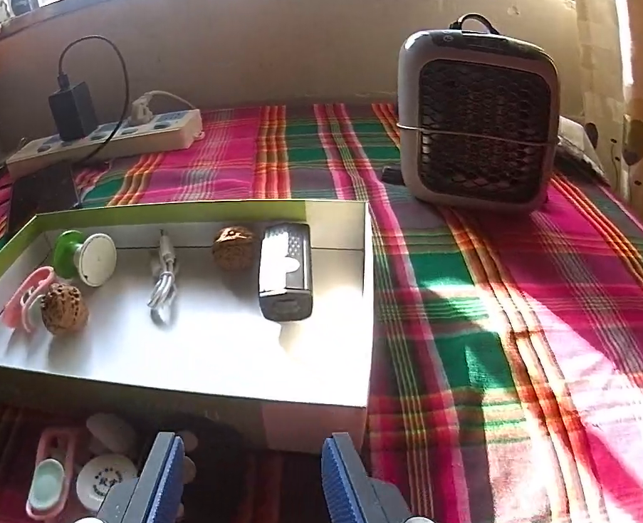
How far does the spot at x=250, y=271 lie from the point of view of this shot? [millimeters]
It's 262 mm away.
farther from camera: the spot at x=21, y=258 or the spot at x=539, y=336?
The spot at x=21, y=258 is the more distant one.
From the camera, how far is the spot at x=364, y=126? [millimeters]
I'd estimate 494 mm.
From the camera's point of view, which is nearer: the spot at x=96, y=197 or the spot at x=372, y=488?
Closer: the spot at x=372, y=488
